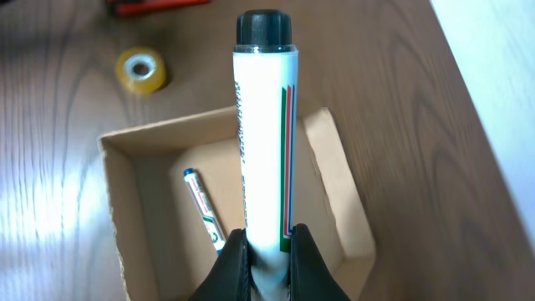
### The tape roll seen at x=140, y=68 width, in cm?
5.9 cm.

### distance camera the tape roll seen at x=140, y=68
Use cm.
34.3 cm.

